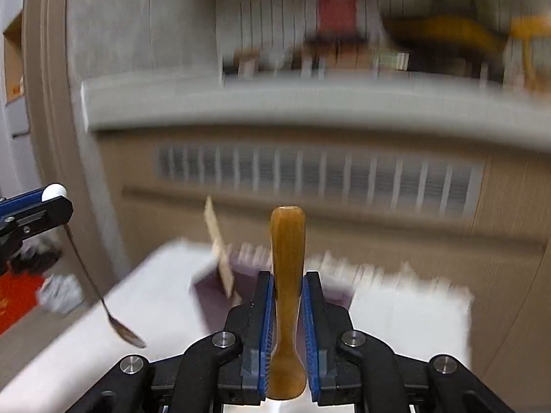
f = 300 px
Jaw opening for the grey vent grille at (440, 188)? About 81 mm.
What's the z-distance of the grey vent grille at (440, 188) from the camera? Maybe 404 mm.
